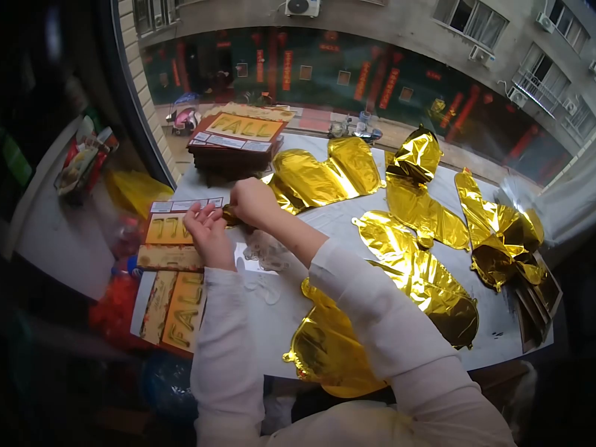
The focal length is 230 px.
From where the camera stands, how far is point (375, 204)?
0.517 meters

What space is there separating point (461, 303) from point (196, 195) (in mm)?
660

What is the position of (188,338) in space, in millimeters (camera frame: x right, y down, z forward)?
(-208, 204, 349)

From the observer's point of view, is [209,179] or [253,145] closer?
[253,145]

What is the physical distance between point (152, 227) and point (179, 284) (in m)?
0.158

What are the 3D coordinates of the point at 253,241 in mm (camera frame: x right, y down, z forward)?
(-88, 35, 448)

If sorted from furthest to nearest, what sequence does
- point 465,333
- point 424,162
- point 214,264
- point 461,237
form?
point 424,162 → point 461,237 → point 465,333 → point 214,264

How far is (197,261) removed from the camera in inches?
16.24

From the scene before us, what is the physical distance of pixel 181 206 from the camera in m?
0.481

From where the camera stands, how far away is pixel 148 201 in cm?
81.6

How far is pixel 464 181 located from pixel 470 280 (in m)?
0.343

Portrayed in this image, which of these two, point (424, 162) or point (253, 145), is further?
point (424, 162)

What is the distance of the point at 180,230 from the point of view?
44.7cm

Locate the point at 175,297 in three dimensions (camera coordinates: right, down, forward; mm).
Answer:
(-242, 139, 386)

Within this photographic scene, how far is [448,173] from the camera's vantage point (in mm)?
602

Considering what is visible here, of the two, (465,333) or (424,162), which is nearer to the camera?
(465,333)

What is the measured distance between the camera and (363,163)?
574mm

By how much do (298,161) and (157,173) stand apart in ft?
2.221

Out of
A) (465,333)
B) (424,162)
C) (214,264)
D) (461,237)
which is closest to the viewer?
(214,264)

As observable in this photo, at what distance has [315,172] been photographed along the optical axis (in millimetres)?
554

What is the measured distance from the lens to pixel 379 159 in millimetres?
599

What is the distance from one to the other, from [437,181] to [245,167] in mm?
533

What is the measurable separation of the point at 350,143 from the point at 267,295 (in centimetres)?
46.8
